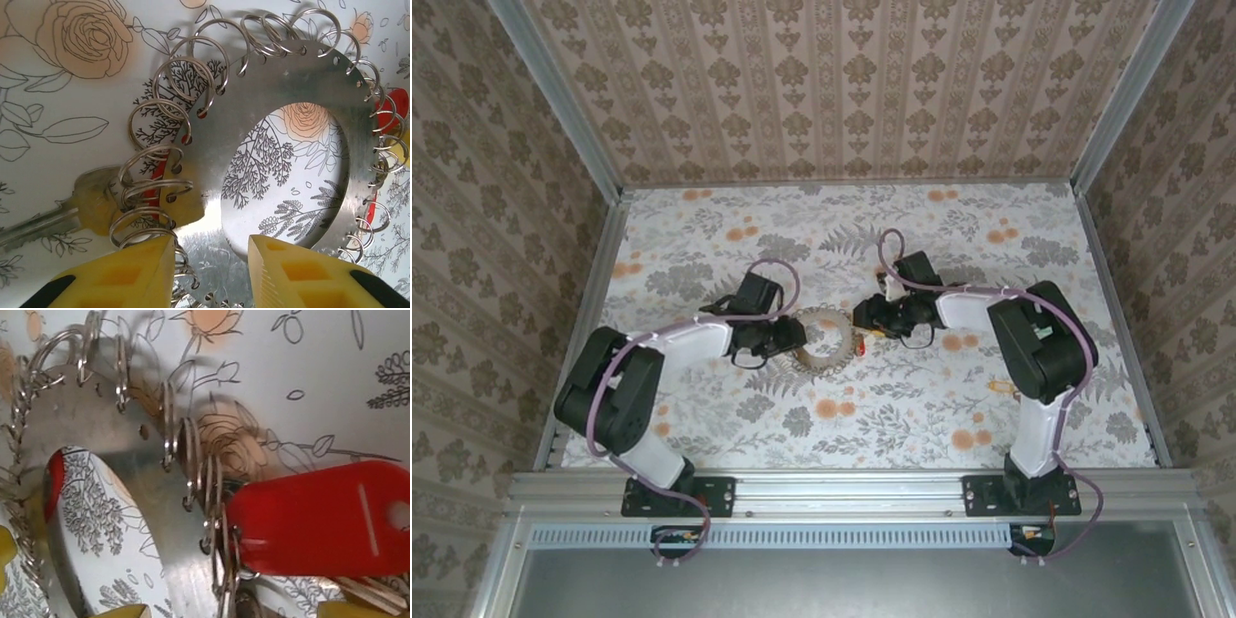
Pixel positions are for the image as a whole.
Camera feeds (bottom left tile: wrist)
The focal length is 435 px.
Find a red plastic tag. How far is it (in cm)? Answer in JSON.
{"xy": [316, 518], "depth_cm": 8.8}
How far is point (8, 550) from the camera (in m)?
0.200
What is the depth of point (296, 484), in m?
0.091
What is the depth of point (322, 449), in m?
0.090
